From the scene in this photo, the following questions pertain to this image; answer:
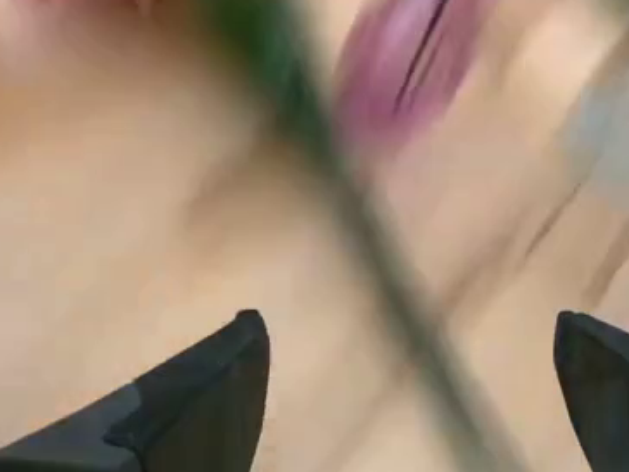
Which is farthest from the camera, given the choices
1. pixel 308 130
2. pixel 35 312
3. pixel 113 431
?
pixel 308 130

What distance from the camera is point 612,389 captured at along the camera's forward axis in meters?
0.082

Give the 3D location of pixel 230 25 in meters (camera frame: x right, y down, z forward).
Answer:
(-0.037, -0.095, 0.257)

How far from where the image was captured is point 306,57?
10.73 inches

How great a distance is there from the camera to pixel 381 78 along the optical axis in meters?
0.254

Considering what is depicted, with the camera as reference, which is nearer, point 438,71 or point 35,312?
point 35,312

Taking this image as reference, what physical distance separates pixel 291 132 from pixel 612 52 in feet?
0.761

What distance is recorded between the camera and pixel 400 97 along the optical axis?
0.851 feet

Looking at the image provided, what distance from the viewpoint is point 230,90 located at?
25.5cm

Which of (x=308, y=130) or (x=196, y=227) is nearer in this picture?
(x=196, y=227)

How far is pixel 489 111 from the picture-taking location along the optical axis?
29.3cm

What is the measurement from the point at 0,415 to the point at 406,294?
151mm

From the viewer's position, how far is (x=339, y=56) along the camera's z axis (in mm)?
279

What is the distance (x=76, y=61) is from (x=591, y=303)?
256 millimetres

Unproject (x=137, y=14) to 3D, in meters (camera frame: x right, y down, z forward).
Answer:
(-0.079, -0.099, 0.258)

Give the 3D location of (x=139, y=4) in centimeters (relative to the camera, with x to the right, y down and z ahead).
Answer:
(-7.9, -10.5, 26.1)

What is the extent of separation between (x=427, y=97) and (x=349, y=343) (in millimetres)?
121

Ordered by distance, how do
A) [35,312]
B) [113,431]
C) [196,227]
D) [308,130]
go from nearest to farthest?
[113,431], [35,312], [196,227], [308,130]

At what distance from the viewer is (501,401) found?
0.751 feet

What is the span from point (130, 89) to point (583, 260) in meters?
0.226

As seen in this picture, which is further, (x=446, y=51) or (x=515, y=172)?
(x=515, y=172)

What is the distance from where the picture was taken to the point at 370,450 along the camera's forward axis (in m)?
0.208

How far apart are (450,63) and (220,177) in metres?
0.111
